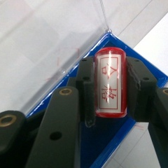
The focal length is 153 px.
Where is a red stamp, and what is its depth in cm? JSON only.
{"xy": [110, 84], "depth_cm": 10.1}
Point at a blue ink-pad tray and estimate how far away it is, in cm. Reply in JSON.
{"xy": [118, 135], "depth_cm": 14.2}
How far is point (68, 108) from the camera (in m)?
0.067
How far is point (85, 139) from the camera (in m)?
0.141
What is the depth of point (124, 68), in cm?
10.5
